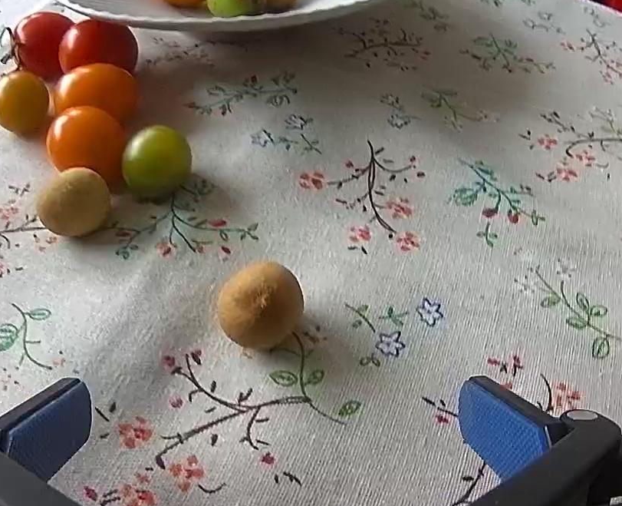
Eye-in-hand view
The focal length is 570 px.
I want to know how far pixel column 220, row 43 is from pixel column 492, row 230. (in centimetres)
Taking depth into account, pixel column 220, row 43 and pixel column 492, row 230 are 17 cm apart.
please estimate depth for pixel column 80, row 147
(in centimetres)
Along the camera's viewing axis, pixel column 80, row 147 is 20 cm out.
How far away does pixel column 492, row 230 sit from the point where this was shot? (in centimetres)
Looking through the camera, pixel column 492, row 230 is about 21 cm away.
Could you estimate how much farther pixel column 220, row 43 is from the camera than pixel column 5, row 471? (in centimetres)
Relative to pixel column 5, row 471, pixel column 220, row 43 is further back by 22 cm.
